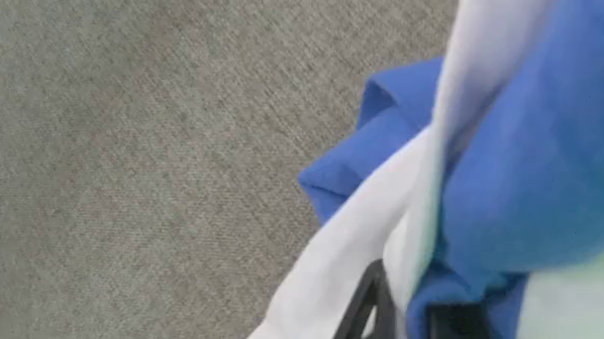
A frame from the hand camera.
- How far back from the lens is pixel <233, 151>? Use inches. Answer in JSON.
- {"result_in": 5.8}
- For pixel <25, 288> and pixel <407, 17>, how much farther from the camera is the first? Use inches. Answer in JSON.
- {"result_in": 2.6}
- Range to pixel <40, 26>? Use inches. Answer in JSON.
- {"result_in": 7.5}
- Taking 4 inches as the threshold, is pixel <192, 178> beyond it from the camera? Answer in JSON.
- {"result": true}
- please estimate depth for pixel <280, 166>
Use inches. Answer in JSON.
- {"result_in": 5.6}
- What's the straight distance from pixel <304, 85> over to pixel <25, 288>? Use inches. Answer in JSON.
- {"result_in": 5.0}
